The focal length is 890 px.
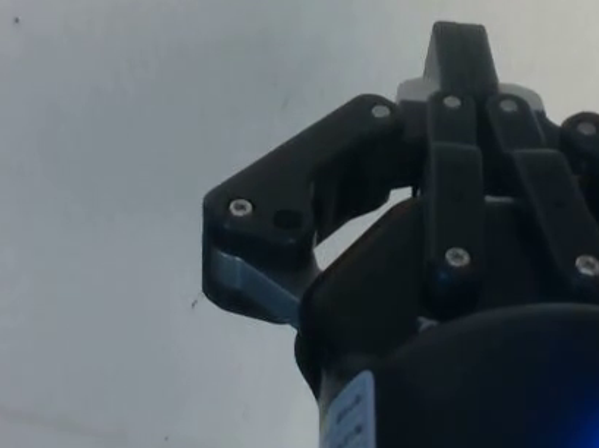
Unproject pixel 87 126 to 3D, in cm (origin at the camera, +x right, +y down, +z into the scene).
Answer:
(-11.2, -5.2, 47.6)

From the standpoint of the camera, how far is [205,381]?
0.641 m

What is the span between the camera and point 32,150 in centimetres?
49.1

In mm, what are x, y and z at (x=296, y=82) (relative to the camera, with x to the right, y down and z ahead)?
(-2, -71, 446)

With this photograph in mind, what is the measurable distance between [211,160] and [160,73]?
61 millimetres

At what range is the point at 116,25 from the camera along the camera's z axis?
1.406 ft

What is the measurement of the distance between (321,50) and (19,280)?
0.860 ft

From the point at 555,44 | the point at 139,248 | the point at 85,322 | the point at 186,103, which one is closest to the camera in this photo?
the point at 555,44

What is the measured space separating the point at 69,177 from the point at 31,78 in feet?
0.225

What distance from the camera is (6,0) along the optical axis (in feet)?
1.387

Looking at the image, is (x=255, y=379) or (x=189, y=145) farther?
(x=255, y=379)

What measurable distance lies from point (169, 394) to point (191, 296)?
0.375 feet

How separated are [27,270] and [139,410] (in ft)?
0.532

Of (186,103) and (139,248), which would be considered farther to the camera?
(139,248)

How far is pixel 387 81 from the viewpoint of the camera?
1.449 ft

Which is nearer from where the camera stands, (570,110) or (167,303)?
(570,110)

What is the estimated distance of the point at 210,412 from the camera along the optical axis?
0.670 meters

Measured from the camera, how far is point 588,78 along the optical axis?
0.434 m

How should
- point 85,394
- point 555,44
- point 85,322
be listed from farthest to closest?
point 85,394 > point 85,322 > point 555,44

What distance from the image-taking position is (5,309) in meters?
0.595

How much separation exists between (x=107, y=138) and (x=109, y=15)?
79 millimetres

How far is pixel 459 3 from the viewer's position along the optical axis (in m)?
0.408

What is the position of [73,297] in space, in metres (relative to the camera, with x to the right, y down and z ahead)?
(-0.144, 0.047, 0.582)
